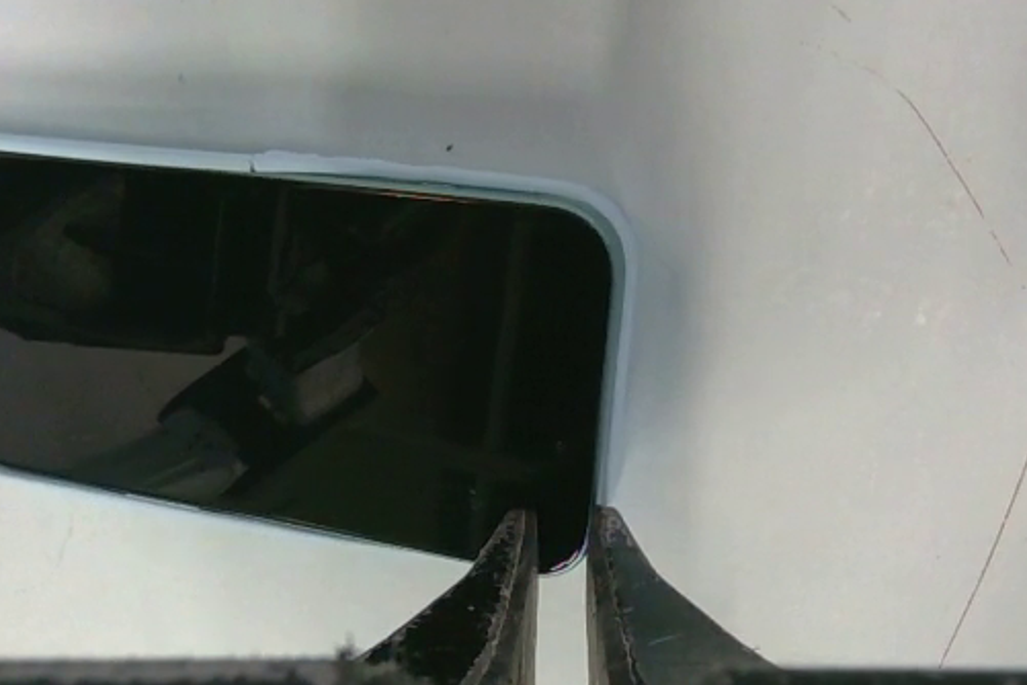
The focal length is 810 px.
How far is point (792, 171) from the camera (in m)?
0.140
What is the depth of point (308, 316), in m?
0.155
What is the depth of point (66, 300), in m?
0.164
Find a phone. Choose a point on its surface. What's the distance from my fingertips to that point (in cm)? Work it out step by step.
Where the fingertips would meet: at (560, 527), depth ~ 14.9 cm
Phone: at (341, 347), depth ~ 15.6 cm
Ahead = object depth - fingertip depth = 15.6 - 14.9 = 0.7 cm
Right of the fingertips ~ -4.3 cm
Down from the fingertips ~ -3.4 cm
Straight-line distance = sqrt(ahead**2 + right**2 + down**2) = sqrt(0.7**2 + (-4.3)**2 + (-3.4)**2) = 5.5 cm
